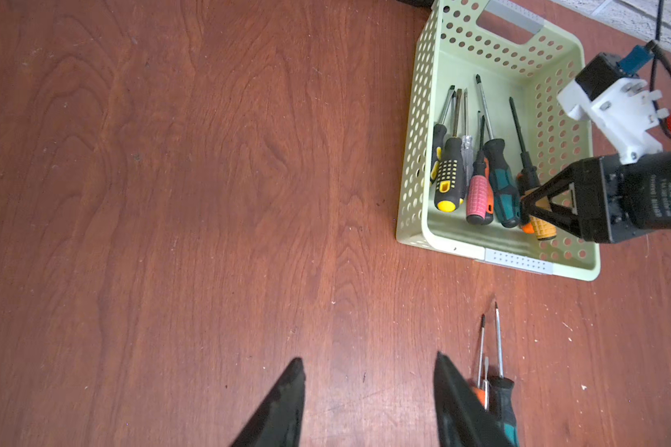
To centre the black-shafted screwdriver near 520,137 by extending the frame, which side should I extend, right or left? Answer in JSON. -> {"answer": "right"}
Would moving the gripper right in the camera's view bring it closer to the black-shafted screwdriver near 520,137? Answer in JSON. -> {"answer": "yes"}
